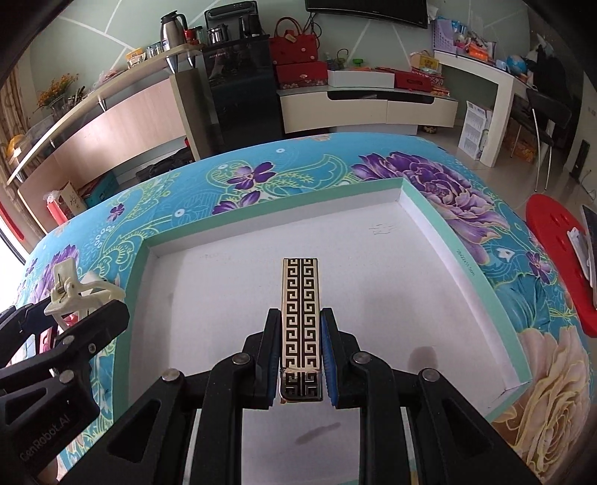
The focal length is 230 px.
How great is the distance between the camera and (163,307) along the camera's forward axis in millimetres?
183

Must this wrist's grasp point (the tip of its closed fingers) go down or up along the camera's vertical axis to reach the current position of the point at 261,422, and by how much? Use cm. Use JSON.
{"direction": "down", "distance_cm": 7.2}

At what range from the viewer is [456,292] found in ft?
0.519

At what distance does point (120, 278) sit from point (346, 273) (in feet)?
0.840

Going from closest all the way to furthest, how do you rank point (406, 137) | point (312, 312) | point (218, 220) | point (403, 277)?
point (312, 312) → point (403, 277) → point (218, 220) → point (406, 137)

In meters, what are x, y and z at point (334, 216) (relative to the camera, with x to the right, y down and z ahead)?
(0.038, -0.040, 0.228)

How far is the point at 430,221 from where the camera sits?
0.190 m

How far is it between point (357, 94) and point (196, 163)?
115.8cm

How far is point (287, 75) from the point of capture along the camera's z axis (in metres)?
1.014

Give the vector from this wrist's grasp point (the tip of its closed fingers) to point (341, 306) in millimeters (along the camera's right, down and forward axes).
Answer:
(32, 1, 37)

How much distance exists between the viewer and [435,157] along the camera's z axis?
29.8 cm

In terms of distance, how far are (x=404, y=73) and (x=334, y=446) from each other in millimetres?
1734

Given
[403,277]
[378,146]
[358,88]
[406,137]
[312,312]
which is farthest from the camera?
[358,88]

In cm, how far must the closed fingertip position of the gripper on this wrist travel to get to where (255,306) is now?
5.8

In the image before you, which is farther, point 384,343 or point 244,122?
point 244,122

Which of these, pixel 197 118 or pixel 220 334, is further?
pixel 197 118

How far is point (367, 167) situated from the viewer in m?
0.280

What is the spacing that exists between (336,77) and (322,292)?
132.4cm

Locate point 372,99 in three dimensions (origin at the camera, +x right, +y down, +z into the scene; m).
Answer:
(0.440, -0.917, 1.051)

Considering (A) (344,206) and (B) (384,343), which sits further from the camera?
(A) (344,206)

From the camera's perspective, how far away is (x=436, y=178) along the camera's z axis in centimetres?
25.7

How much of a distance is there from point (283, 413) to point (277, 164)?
29.4cm

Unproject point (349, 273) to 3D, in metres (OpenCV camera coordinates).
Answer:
(0.042, 0.014, 0.185)

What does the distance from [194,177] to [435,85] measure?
1.804 meters

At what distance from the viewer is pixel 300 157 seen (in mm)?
308

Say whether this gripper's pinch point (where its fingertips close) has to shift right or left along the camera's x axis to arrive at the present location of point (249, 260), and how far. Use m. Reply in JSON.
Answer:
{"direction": "left", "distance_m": 0.045}

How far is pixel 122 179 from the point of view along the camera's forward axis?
1313mm
